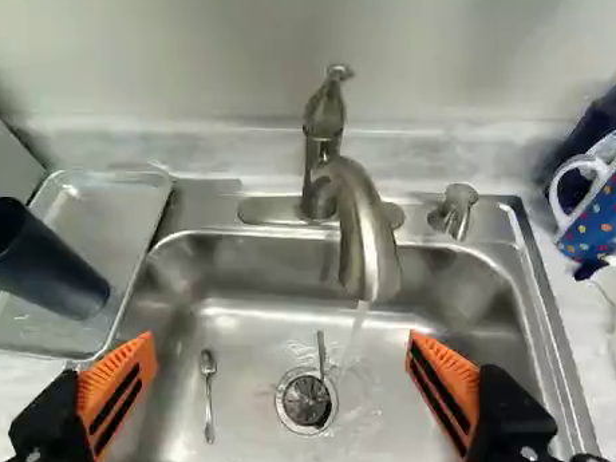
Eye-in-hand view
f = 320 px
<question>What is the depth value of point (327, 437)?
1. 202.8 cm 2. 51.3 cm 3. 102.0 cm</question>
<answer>2</answer>
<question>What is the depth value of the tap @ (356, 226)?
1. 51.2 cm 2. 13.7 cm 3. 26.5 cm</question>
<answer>3</answer>
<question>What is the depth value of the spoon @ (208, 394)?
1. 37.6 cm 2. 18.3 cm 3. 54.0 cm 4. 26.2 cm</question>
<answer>3</answer>
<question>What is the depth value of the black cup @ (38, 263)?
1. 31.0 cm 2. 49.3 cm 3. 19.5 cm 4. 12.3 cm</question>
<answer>1</answer>
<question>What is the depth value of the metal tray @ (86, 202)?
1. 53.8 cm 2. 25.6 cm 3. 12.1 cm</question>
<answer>1</answer>
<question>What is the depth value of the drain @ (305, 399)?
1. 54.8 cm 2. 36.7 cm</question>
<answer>1</answer>
